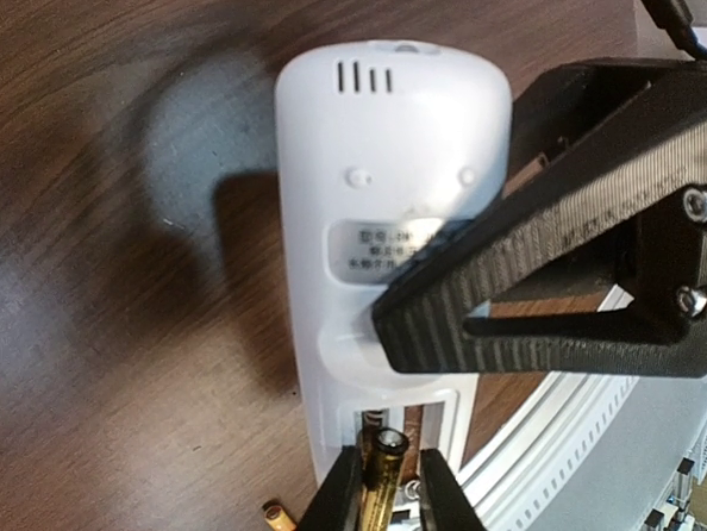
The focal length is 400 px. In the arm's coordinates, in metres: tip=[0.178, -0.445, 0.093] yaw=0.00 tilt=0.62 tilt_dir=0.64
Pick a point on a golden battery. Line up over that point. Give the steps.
Golden battery: at (279, 513)
Going straight down, the gripper lands at: (390, 464)
Gap right in the picture ≈ -0.014 m
Gap up in the picture ≈ -0.077 m
Picture right, in the arm's axes = (cos(yaw), sin(yaw)) = (cos(0.00), sin(0.00)) = (1.000, 0.000)
Picture up, in the arm's axes = (-sin(yaw), cos(yaw)) = (0.000, 1.000)
Move = gap right × picture right + gap up × picture up = -0.014 × (1.000, 0.000) + (-0.077) × (0.000, 1.000) = (-0.014, -0.077) m
Goal = tip + move = (0.178, -0.445) + (-0.014, -0.077) = (0.164, -0.522) m
Length of the move = √((-0.014)² + (-0.077)²) = 0.078 m
Lined up before the move (within 0.02 m)? 0.078 ≥ 0.02, so no
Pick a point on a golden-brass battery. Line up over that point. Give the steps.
Golden-brass battery: at (382, 472)
Going straight down, the gripper lands at: (390, 464)
Gap right in the picture ≈ -0.004 m
Gap up in the picture ≈ 0.002 m
Picture right, in the arm's axes = (cos(yaw), sin(yaw)) = (cos(0.00), sin(0.00)) = (1.000, 0.000)
Picture up, in the arm's axes = (-sin(yaw), cos(yaw)) = (0.000, 1.000)
Move = gap right × picture right + gap up × picture up = -0.004 × (1.000, 0.000) + 0.002 × (0.000, 1.000) = (-0.004, 0.002) m
Goal = tip + move = (0.178, -0.445) + (-0.004, 0.002) = (0.174, -0.443) m
Length of the move = √((-0.004)² + 0.002²) = 0.004 m
Lined up before the move (within 0.02 m)? 0.004 < 0.02, so yes
